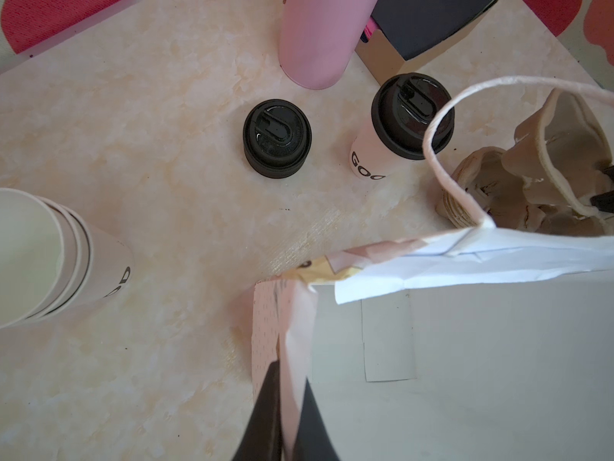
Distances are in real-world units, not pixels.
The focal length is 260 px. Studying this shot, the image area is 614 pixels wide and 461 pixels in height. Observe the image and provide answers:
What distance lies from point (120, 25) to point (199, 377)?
453mm

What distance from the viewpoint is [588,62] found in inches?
21.58

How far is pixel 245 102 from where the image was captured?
0.359 meters

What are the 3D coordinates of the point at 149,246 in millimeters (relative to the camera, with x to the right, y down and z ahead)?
(-195, 18, 302)

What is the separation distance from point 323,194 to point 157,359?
280mm

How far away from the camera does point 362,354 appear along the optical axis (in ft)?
1.090

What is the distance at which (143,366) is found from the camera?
28.2cm

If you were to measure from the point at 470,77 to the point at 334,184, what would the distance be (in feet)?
1.008

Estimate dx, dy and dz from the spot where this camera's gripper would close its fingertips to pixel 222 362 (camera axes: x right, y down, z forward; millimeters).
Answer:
(-92, 97, 207)

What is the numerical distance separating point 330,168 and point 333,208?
5.4 cm

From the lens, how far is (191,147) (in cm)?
33.3

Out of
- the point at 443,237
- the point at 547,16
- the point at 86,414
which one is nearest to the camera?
the point at 443,237

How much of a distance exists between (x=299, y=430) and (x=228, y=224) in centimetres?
28.8

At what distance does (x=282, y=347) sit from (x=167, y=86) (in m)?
0.389

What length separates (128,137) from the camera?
12.46 inches

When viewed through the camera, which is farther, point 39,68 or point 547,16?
point 547,16

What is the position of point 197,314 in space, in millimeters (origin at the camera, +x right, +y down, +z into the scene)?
(-133, 94, 303)

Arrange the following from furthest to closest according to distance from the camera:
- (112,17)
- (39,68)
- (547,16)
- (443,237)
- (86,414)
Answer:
(547,16) > (112,17) > (39,68) > (86,414) > (443,237)

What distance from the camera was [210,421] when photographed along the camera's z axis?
0.289 metres

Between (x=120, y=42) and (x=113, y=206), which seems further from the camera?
(x=120, y=42)

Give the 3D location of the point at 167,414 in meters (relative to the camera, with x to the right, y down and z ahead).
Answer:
(-0.158, 0.192, 0.280)

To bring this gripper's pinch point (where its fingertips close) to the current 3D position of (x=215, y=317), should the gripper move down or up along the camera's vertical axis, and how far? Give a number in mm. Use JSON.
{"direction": "down", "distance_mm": 49}

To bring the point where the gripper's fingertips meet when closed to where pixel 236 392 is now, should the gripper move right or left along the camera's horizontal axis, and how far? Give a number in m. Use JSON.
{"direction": "left", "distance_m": 0.075}

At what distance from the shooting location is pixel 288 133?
320 millimetres

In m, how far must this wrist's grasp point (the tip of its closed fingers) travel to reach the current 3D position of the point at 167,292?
0.261

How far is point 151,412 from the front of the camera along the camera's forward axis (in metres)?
0.277

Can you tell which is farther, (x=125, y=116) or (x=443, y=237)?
(x=125, y=116)
